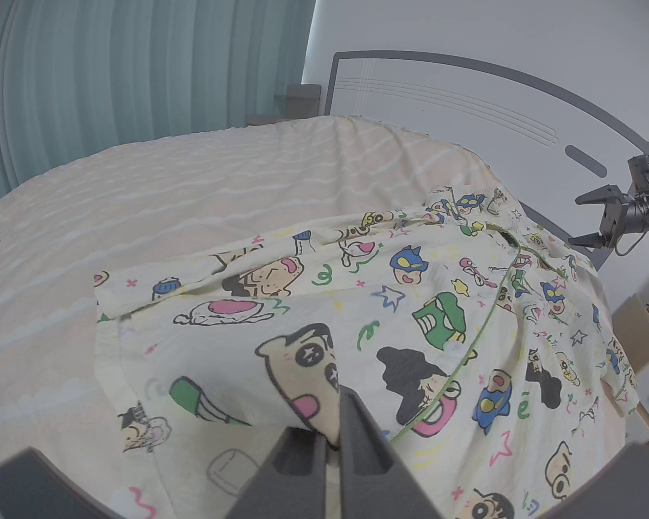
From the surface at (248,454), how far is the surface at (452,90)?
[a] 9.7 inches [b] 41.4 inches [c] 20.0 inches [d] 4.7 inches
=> b
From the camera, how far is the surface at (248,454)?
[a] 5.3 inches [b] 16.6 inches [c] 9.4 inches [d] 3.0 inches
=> d
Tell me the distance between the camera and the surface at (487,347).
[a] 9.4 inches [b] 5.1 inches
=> b
